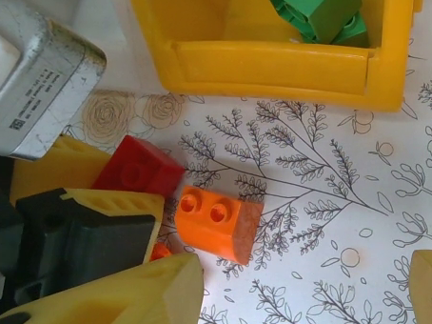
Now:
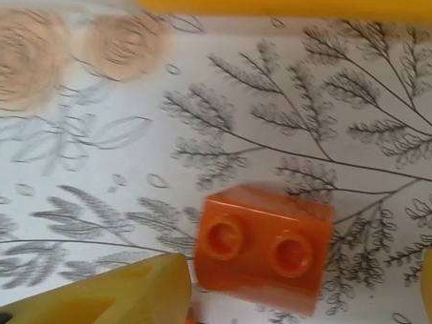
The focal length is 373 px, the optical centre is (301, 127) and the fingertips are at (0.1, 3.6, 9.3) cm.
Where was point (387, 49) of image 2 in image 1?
[301, 114]
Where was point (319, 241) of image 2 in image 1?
[235, 208]
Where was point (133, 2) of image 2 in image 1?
[163, 89]
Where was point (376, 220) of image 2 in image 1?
[287, 213]
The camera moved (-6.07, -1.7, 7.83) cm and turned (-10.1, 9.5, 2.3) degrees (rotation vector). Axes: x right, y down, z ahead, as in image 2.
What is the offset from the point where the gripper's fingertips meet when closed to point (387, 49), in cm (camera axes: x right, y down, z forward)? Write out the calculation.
Match in image 1: (301, 114)
Lens distortion: small
Corrected for the turn = (301, 114) rotated by (10.1, -9.5, -2.3) degrees = (236, 48)
Parallax in x = 236 − 387 = -151 px
Pixels from centre = 236 − 301 = -65 px
Depth = (focal length × move right − pixels from centre × move ahead) / parallax = (373 × (-6.07) − (-65) × 7.83) / (-151) = (-2264.11 − (-508.95)) / (-151) = -1755.16 / (-151) = 11.6 cm
Right of the camera = (x − centre x) × depth / focal length = (387 − 301) × 11.6 / 373 = 2.7 cm
Down from the camera = (y − centre y) × depth / focal length = (49 − 127) × 11.6 / 373 = -2.4 cm
Offset = (right, down, depth) − fingertips = (2.7, -2.4, 11.6) − (0.1, 3.6, 9.3) = (2.6, -6.0, 2.3) cm
If I closed now, would that point be between the fingertips? no
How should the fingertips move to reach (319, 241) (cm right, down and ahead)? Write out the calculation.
Match in image 1: (235, 208)
Lens distortion: small
Corrected for the turn = (235, 208) rotated by (10.1, -9.5, -2.3) degrees = (173, 147)
Parallax in x = 173 − 319 = -146 px
Pixels from centre = 173 − 301 = -128 px
Depth = (focal length × move right − pixels from centre × move ahead) / parallax = (373 × (-6.07) − (-128) × 7.83) / (-146) = (-2264.11 − (-1002.24)) / (-146) = -1261.87 / (-146) = 8.6 cm
Right of the camera = (x − centre x) × depth / focal length = (319 − 301) × 8.6 / 373 = 0.4 cm
Down from the camera = (y − centre y) × depth / focal length = (241 − 127) × 8.6 / 373 = 2.6 cm
Offset = (right, down, depth) − fingertips = (0.4, 2.6, 8.6) − (0.1, 3.6, 9.3) = (0.3, -1.0, -0.7) cm
If I closed now, would that point be between the fingertips? maybe
